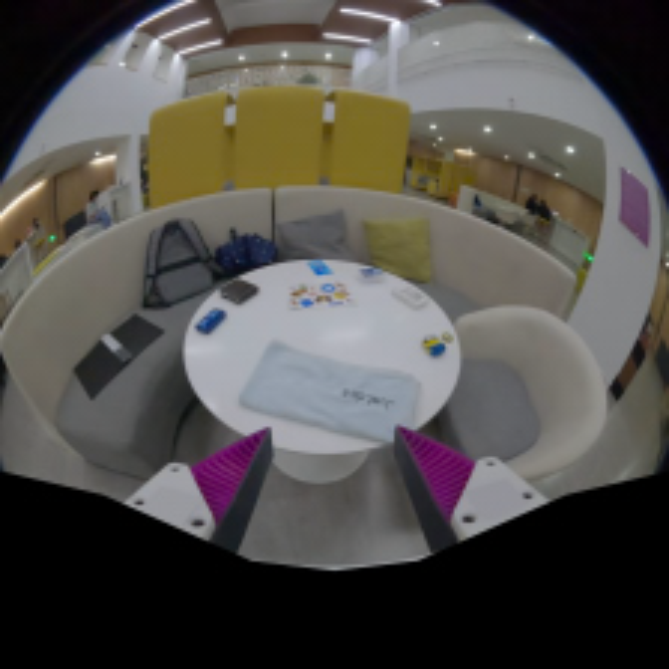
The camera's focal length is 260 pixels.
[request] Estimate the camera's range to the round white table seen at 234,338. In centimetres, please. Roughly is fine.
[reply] Approximately 68cm.
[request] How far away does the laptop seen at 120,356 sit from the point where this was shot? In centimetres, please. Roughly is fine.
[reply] Around 84cm.
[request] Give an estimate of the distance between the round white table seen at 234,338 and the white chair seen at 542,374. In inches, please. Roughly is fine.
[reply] Just about 45in.
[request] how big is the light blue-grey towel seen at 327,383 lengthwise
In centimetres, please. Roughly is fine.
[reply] Around 38cm long.
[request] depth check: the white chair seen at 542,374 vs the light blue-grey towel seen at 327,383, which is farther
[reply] The farther one is the white chair.
